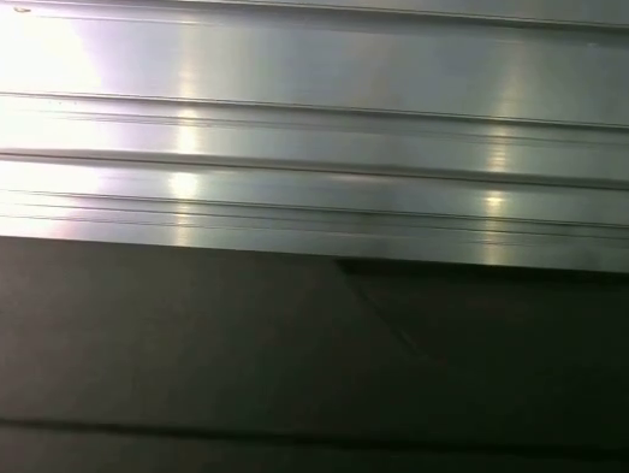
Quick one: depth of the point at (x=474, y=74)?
The camera's distance to the point at (x=474, y=74) comes out to 18.9 cm.
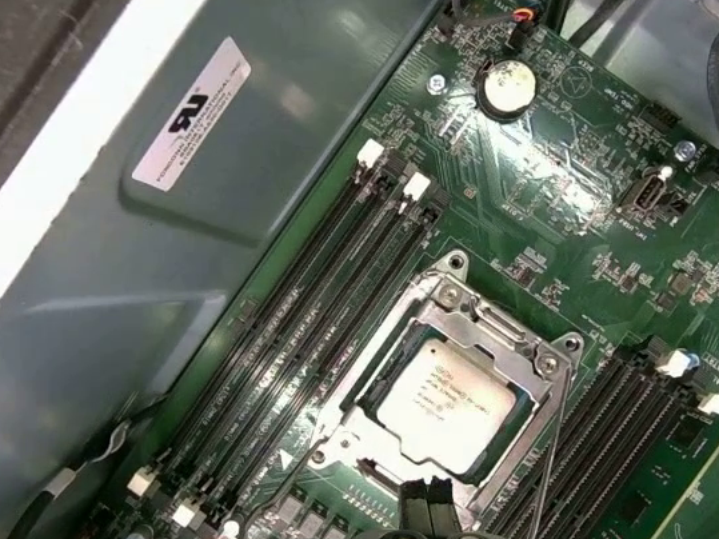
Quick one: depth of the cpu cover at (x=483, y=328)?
The camera's distance to the cpu cover at (x=483, y=328) comes out to 20.0 cm.
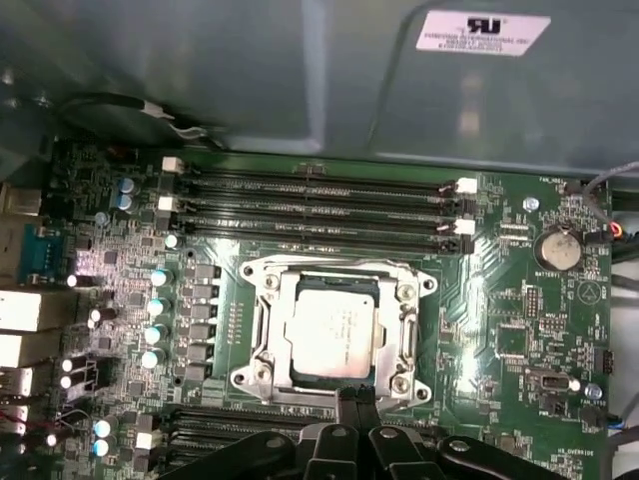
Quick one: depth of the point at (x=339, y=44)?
The camera's distance to the point at (x=339, y=44) comes out to 11.3 cm.
